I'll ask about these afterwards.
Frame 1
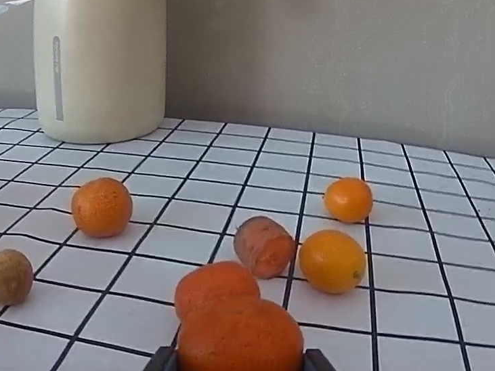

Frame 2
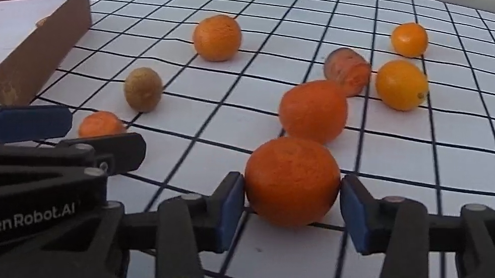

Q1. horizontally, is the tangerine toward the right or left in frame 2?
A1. right

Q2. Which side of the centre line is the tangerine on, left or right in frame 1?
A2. left

